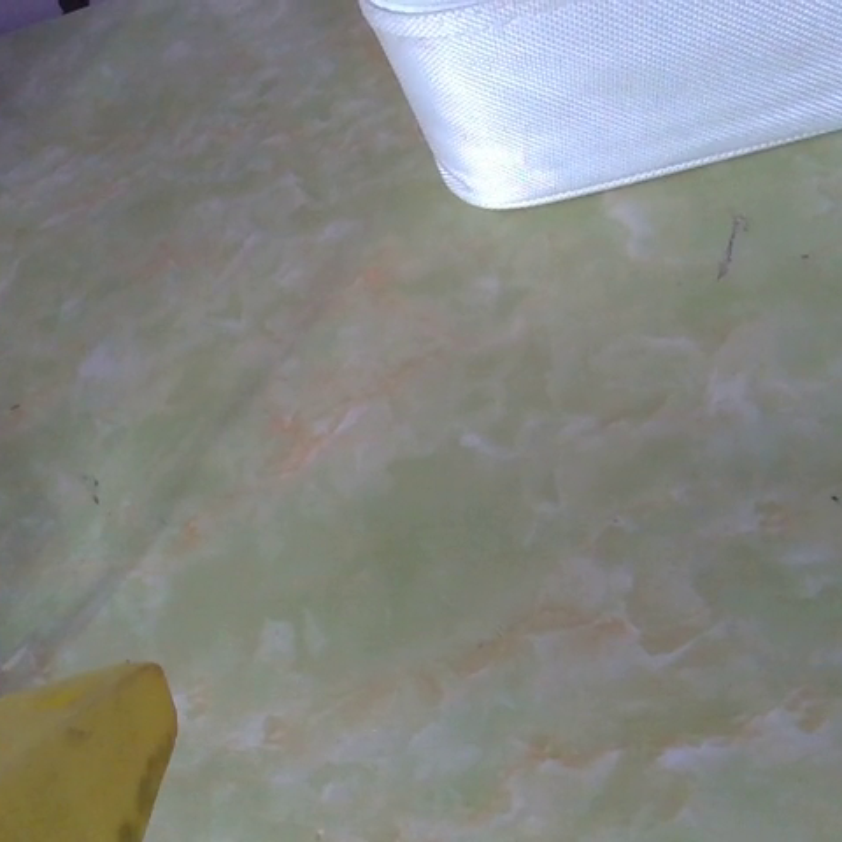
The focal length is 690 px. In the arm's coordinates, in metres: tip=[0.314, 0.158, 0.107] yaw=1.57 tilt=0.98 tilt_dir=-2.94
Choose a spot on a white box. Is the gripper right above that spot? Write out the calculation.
White box: pixel (685, 86)
Going straight down, the gripper lands at: (620, 742)
Offset right in the image ~ 0.047 m
Offset up in the image ~ 0.183 m
Image right, in the arm's axes = (cos(yaw), sin(yaw)) = (cos(1.57), sin(1.57)) = (0.001, 1.000)
Image up, in the arm's axes = (-sin(yaw), cos(yaw)) = (-1.000, 0.001)
Move = offset right * image right + offset up * image up = 0.047 * (0.001, 1.000) + 0.183 * (-1.000, 0.001) = (-0.183, 0.047) m
Goal = tip + move = (0.314, 0.158) + (-0.183, 0.047) = (0.131, 0.205) m
Distance to move = sqrt((-0.183)**2 + 0.047**2) = 0.189 m
Lined up (within 0.02 m)? 0.189 >= 0.02, so no
